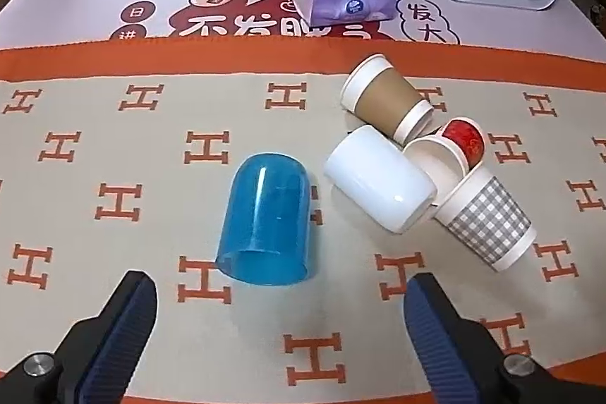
**Question:** As the camera sees it, on which side, left or right, is the white cup near x=379, y=187 free to be touched without a sideways swipe also catching the blue translucent cup near x=267, y=219?
**Answer:** right

**Question:** Measuring x from the photo's centre, increasing to the right, is the red cup near x=462, y=138's horizontal error positive or negative?
**Answer:** positive

**Question:** If the left and right halves of the photo were swapped, would the grey checked cup near x=487, y=216 end up in the right half?
**Answer:** no

**Question:** Which appears later when sweeping across the photo from right to left, the white cup near x=379, y=187 or the grey checked cup near x=487, y=216?
**Answer:** the white cup

